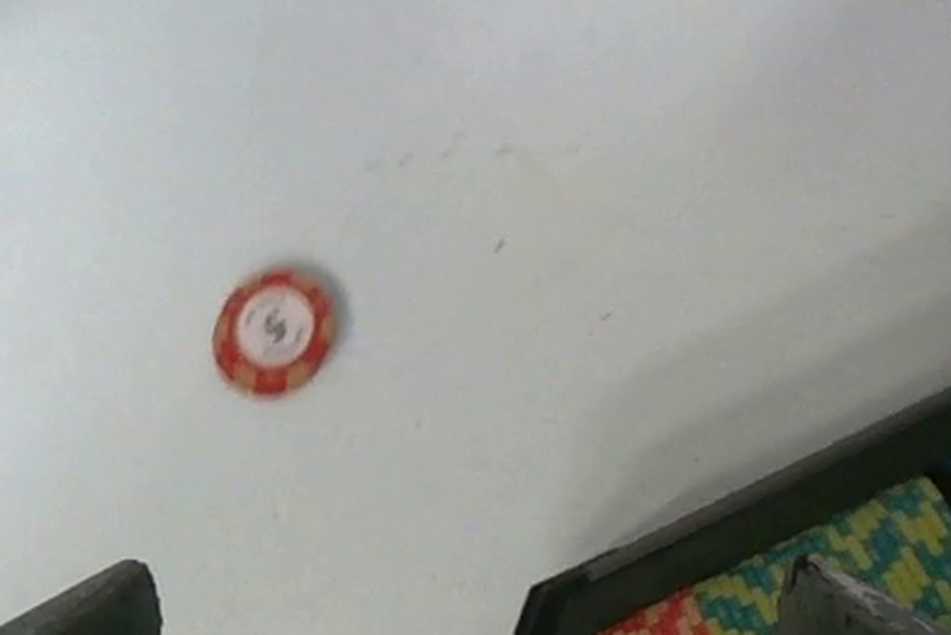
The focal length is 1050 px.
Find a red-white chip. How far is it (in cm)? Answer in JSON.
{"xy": [278, 322], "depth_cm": 35.6}
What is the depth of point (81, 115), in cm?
38.5
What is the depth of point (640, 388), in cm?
34.1
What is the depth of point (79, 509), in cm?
35.8
